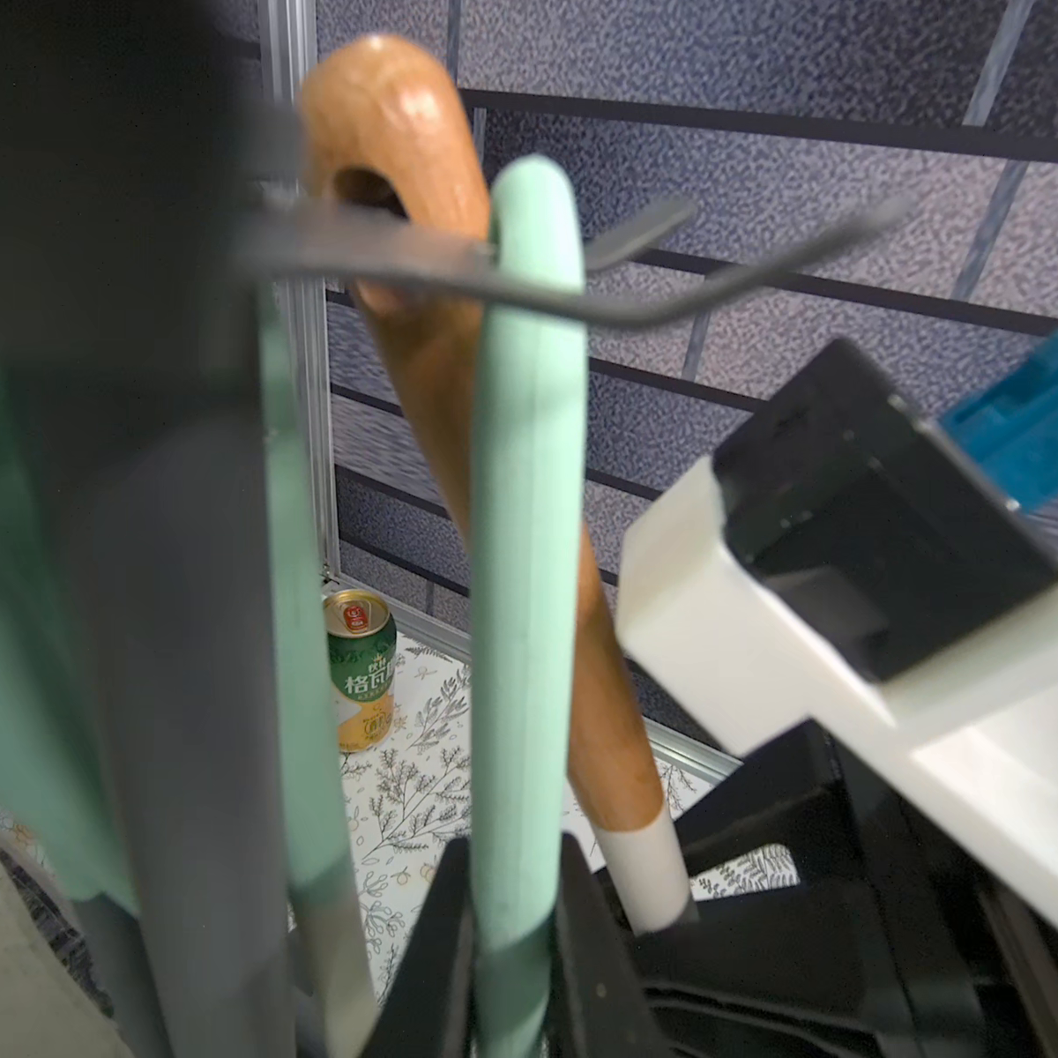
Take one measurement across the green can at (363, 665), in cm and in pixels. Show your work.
True span ≈ 11.8 cm
Edge pixels: (357, 589), (371, 745)
Span in the image = √((371 - 357)² + (745 - 589)²) = 157 px
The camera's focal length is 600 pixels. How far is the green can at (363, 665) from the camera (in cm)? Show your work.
Depth = focal length × true span / span in the image = 600 × 11.8 / 157 = 45.1 cm
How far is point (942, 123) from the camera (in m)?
0.346
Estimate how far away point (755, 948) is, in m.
0.112
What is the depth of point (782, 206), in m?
0.396
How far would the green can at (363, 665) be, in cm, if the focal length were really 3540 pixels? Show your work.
Depth = focal length × true span / span in the image = 3540 × 11.8 / 157 = 266.1 cm
